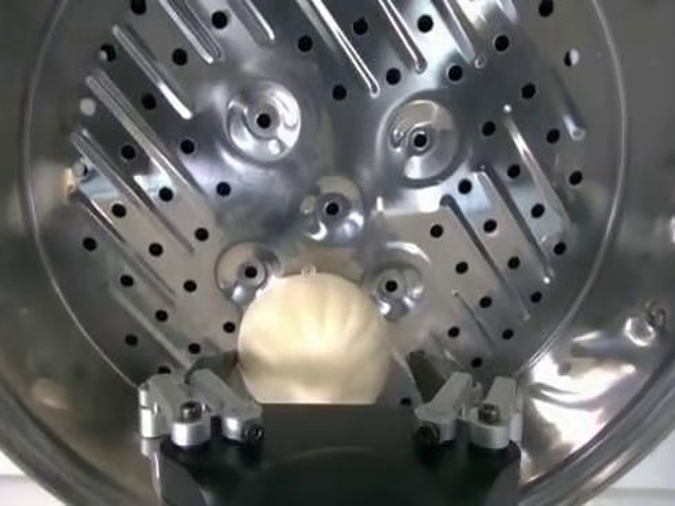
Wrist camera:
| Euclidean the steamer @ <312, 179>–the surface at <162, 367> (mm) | 130 |
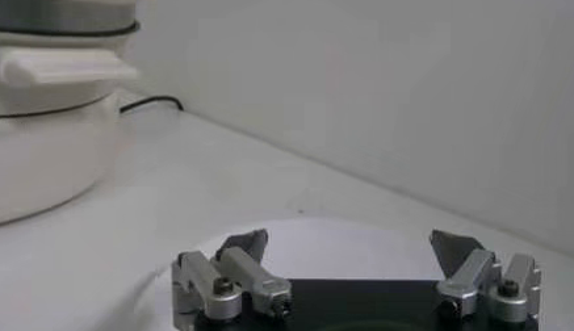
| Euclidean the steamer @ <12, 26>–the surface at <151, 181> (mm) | 215 |
